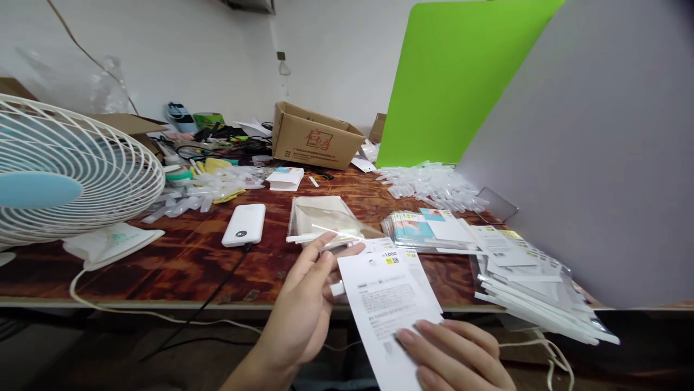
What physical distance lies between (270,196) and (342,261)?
16.47 inches

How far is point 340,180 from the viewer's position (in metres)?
0.66

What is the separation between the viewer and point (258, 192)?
0.55 metres

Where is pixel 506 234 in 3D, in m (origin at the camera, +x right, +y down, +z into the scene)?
(0.447, 0.137, 0.469)

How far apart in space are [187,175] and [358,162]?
0.62m

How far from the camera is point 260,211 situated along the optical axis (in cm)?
42.8

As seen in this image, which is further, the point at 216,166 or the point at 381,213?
the point at 216,166

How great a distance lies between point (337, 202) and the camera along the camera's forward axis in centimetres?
47.0

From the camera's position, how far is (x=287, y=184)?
1.872 feet

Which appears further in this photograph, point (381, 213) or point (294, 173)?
point (294, 173)

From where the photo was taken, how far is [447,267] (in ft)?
1.15

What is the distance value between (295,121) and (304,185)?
0.27 metres

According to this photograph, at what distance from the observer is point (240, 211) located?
0.42 metres

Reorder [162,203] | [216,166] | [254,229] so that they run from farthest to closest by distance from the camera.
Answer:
[216,166], [162,203], [254,229]

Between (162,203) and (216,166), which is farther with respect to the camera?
(216,166)

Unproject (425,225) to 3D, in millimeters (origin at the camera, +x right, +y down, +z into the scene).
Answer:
(192, 88, 407)

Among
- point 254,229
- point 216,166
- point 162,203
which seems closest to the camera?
point 254,229

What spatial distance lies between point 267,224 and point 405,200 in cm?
43.0

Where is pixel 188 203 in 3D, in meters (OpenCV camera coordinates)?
(-0.414, 0.021, 0.448)

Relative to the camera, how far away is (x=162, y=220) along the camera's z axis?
1.340 ft

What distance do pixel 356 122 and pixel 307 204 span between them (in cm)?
174.1

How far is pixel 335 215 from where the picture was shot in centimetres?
30.3

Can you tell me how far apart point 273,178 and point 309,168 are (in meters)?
0.20
